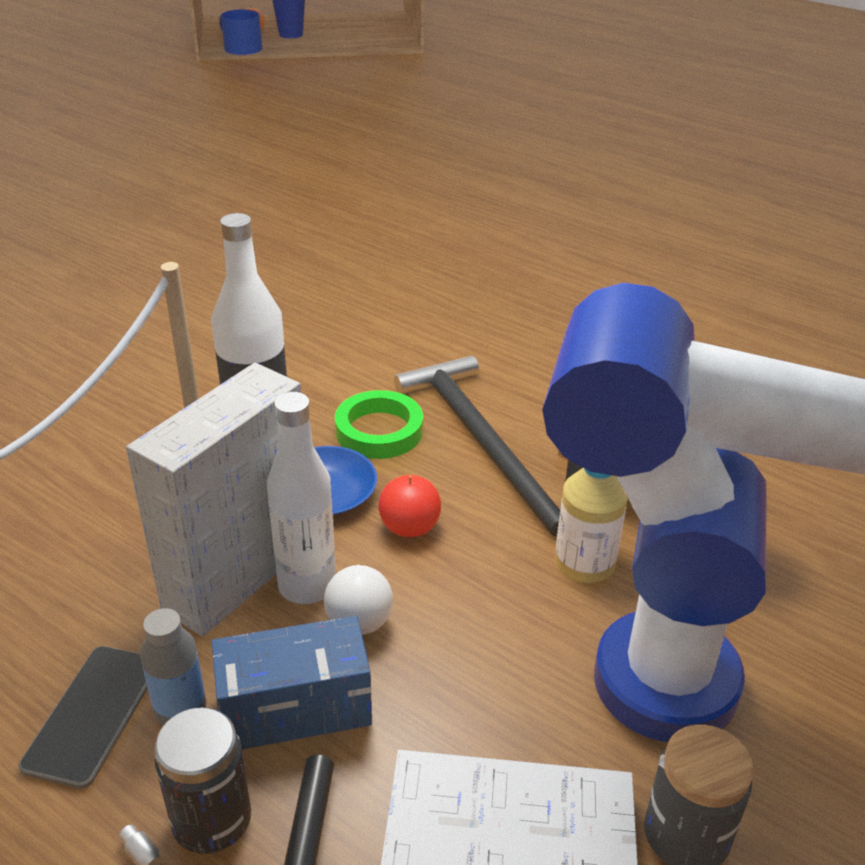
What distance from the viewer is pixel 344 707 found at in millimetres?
895

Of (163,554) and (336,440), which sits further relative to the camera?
(336,440)

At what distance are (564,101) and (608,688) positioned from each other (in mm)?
1555

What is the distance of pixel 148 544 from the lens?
3.169ft

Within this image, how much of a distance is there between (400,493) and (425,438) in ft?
0.594

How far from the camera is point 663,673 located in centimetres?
89.6

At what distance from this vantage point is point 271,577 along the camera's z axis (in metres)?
1.060

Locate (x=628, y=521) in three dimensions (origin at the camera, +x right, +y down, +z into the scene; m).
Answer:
(0.218, 0.099, 1.139)

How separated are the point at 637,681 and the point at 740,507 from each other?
0.695 ft

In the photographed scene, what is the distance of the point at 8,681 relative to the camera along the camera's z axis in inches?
37.53

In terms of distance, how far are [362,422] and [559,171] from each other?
828 millimetres

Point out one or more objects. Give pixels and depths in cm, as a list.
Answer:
- bottle (300, 507): 95.4 cm
- box (211, 496): 92.6 cm

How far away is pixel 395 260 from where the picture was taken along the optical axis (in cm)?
160.3

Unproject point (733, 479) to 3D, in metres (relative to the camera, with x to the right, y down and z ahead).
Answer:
(0.241, 0.038, 0.821)

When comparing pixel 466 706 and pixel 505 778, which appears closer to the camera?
pixel 505 778

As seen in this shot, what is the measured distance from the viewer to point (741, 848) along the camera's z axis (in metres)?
0.832

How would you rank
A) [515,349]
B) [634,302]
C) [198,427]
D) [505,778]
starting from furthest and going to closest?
[515,349] > [198,427] > [505,778] > [634,302]

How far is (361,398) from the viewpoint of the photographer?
1273 mm
